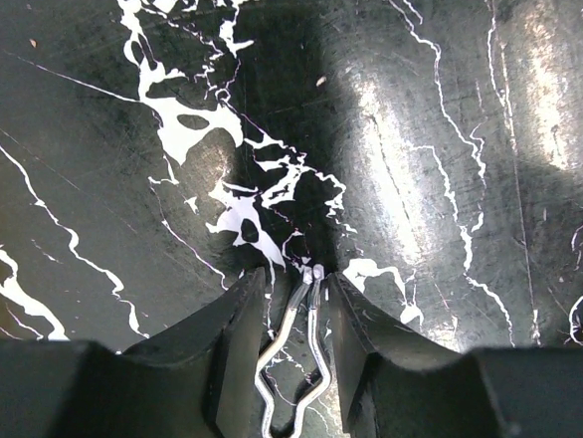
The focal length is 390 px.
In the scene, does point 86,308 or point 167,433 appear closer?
point 167,433

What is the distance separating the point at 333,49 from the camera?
118 millimetres

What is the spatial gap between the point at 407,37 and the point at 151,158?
90mm

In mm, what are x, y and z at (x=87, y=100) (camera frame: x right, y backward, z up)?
(-65, -125, 38)

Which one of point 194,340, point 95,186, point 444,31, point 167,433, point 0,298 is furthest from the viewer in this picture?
point 0,298

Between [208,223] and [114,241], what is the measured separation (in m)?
0.037

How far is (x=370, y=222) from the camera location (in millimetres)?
141

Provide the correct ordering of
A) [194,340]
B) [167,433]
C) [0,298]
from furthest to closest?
[0,298], [194,340], [167,433]

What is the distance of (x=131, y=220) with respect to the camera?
14.2cm

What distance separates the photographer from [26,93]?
0.125 metres

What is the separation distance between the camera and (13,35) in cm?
11.8

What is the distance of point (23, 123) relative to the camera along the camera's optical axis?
129 mm

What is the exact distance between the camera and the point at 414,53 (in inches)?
4.63

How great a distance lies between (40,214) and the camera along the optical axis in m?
0.142

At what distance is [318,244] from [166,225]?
5.6 cm

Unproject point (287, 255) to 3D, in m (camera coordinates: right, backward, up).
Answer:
(-0.002, -0.147, -0.014)

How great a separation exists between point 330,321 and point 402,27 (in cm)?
8.9

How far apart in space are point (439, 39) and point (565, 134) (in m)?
0.055

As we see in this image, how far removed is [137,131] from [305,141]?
0.056 metres

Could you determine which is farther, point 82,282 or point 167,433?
point 82,282

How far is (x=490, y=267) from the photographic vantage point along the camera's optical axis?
0.148m

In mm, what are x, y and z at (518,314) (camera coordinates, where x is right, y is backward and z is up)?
(94, -157, -39)

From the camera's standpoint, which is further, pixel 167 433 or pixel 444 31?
pixel 444 31
